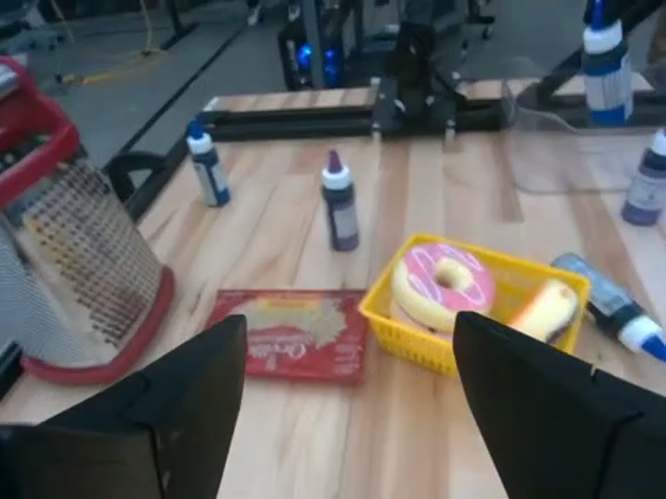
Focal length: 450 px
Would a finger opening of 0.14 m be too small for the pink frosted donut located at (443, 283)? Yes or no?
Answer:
No.
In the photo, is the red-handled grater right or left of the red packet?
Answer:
Left.
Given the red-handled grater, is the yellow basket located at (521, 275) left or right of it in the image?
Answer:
Right.
